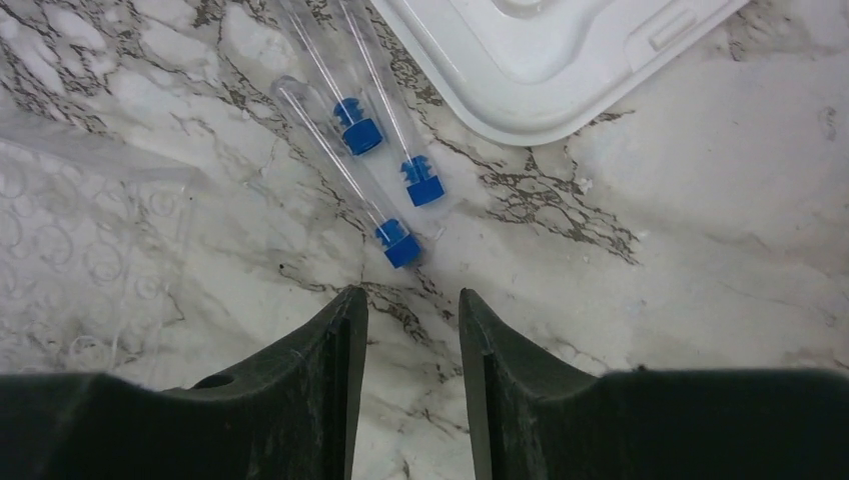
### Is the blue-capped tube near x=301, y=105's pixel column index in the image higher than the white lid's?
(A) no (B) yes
(A) no

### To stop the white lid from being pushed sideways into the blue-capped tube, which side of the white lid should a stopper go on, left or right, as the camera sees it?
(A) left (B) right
(A) left

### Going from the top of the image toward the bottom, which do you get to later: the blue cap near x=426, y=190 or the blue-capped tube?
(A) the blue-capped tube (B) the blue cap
(B) the blue cap

